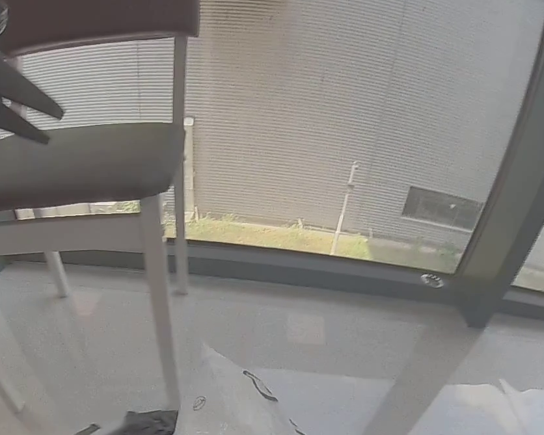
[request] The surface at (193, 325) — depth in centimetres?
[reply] From the lens, the surface at (193, 325) is about 75.7 centimeters away.
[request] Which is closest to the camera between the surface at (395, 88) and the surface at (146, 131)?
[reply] In the comparison between the surface at (395, 88) and the surface at (146, 131), the closer to the camera is the surface at (146, 131).
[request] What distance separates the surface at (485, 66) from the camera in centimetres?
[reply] Measured from the camera, the surface at (485, 66) is 76.7 centimeters away.
